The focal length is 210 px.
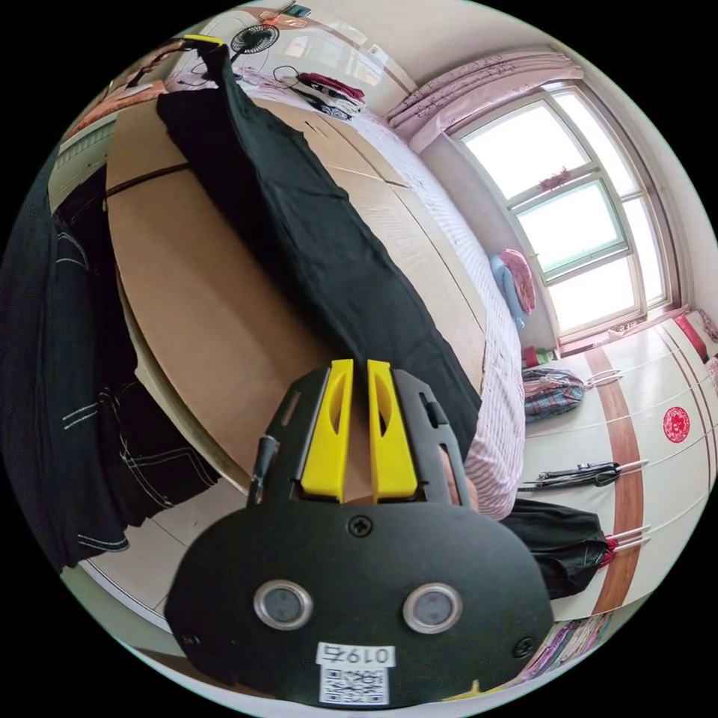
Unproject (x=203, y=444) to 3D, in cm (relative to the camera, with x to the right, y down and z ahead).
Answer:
(-13.0, 6.7, 13.5)

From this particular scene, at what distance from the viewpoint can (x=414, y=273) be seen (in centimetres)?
45.1

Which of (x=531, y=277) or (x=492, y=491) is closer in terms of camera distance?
(x=492, y=491)

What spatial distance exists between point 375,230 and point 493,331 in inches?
34.33

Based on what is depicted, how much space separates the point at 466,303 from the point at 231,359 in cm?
73.1

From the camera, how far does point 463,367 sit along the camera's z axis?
18.58 inches

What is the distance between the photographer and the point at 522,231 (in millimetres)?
1681

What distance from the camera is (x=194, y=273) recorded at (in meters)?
0.153

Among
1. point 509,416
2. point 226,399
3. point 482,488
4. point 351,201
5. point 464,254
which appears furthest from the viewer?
point 464,254

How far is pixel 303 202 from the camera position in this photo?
258 millimetres

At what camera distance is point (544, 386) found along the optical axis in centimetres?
151.6

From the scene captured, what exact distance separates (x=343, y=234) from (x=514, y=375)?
1.260m

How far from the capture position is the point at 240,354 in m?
0.175

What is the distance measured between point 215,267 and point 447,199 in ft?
6.930

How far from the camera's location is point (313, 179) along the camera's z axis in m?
0.291

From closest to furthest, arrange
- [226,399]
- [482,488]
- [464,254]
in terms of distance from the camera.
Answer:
1. [226,399]
2. [482,488]
3. [464,254]

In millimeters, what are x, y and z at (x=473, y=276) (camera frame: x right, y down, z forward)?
(615, -472, 1001)

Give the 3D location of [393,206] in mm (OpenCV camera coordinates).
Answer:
(94, -459, 516)

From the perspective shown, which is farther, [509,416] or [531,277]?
[531,277]

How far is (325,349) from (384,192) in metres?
0.585

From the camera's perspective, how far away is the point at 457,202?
5.550 feet

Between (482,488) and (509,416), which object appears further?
(509,416)

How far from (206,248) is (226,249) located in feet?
0.075
